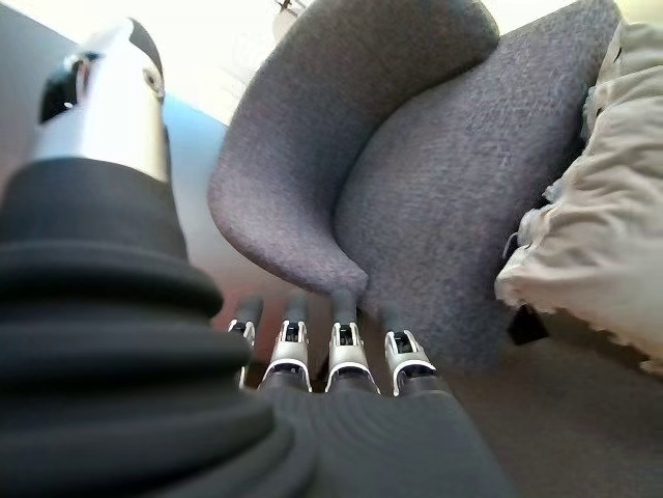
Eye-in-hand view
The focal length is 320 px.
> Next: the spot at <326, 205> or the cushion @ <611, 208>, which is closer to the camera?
The cushion @ <611, 208>
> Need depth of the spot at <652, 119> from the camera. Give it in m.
0.389 metres
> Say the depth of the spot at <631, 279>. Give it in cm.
37.6 centimetres
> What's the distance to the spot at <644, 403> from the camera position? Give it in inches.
20.6 inches
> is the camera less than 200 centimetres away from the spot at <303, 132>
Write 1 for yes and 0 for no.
1
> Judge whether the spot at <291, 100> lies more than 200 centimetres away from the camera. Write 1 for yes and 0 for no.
0
